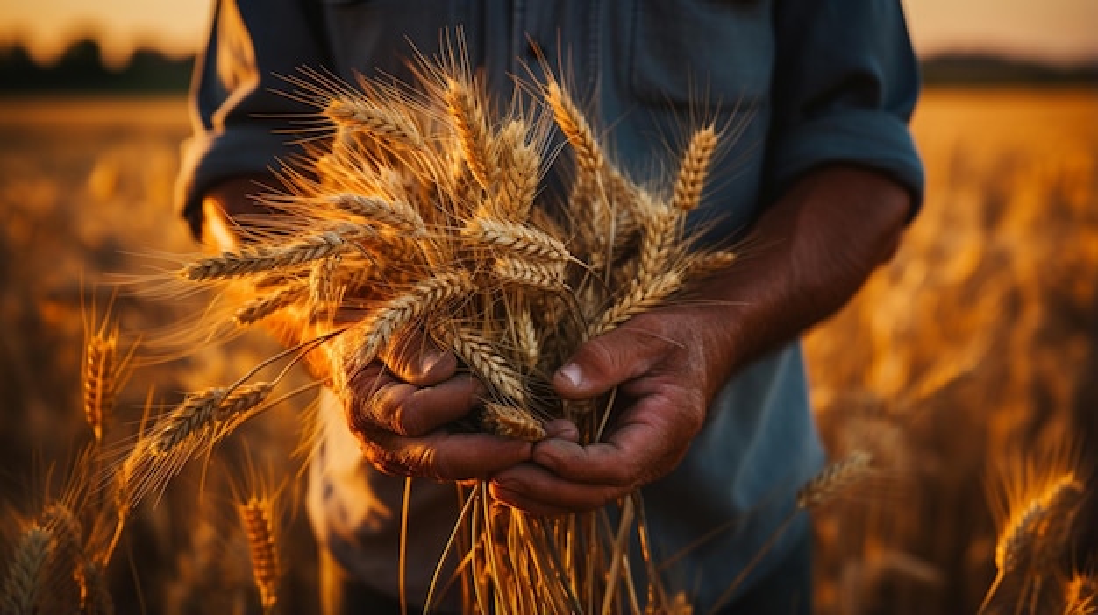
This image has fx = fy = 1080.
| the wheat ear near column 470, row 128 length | 8.5 centimeters. |
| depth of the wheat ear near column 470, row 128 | 81.7 centimeters. |
